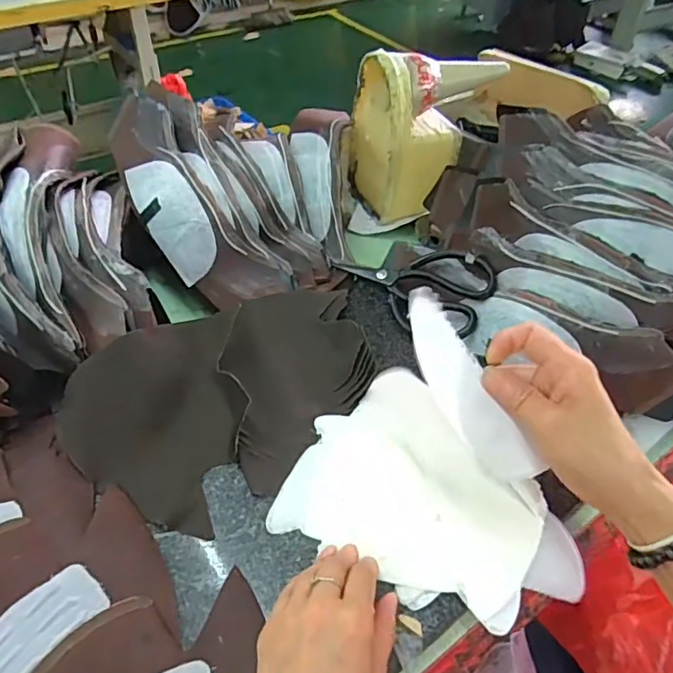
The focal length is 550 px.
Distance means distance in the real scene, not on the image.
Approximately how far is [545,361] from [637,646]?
1.194ft

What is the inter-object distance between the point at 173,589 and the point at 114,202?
37.7 centimetres

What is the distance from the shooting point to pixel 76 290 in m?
0.483

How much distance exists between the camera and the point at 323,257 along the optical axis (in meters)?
0.631

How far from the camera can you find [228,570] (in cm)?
39.5

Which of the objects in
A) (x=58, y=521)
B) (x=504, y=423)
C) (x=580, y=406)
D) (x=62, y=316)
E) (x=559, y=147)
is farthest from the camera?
(x=559, y=147)

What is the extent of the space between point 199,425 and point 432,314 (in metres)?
0.232

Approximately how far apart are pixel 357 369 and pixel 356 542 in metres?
0.150

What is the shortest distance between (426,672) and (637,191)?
1.528ft

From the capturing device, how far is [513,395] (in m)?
0.349

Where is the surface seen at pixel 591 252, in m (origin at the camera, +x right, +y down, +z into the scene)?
(0.232, -0.077, 0.498)

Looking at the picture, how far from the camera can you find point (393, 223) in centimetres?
71.6

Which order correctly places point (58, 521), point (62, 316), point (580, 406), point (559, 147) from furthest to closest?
point (559, 147) > point (62, 316) > point (58, 521) > point (580, 406)

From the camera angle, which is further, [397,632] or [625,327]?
[625,327]

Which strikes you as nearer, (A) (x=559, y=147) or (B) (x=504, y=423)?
(B) (x=504, y=423)

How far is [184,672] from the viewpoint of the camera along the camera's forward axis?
344 mm

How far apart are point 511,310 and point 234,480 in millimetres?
294

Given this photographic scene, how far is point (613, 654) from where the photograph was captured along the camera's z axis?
0.520m

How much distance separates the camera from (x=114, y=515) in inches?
16.44

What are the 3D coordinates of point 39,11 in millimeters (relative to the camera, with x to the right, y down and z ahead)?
(-681, -746, 1253)

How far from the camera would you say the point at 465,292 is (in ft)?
1.851

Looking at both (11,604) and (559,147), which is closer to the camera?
(11,604)

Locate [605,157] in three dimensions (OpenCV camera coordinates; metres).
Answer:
(0.270, -0.179, 0.549)
